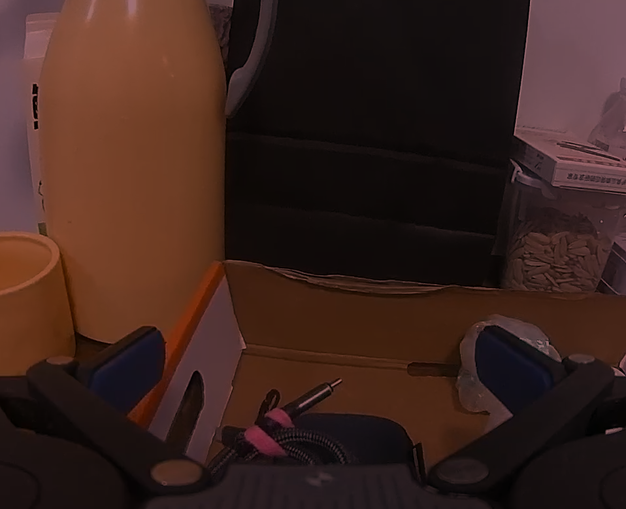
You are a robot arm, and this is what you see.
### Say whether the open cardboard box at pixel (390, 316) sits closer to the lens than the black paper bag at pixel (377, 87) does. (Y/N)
Y

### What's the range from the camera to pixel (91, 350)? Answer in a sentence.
The camera is 31.9 cm from pixel (91, 350).

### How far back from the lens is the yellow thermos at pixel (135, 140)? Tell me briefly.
Somewhere near 27.9 cm.

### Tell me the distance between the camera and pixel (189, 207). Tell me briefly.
Roughly 31.9 cm from the viewpoint.

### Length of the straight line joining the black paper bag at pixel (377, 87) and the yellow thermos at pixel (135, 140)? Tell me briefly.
approx 20.9 cm

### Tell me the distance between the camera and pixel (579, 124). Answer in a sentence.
The depth is 47.7 cm.

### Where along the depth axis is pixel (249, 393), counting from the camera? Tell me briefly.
30.0 cm.

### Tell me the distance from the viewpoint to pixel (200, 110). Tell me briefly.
Roughly 29.9 cm from the viewpoint.

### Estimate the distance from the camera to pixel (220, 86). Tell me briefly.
30.8 cm.

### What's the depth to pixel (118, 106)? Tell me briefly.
Roughly 26.8 cm from the viewpoint.

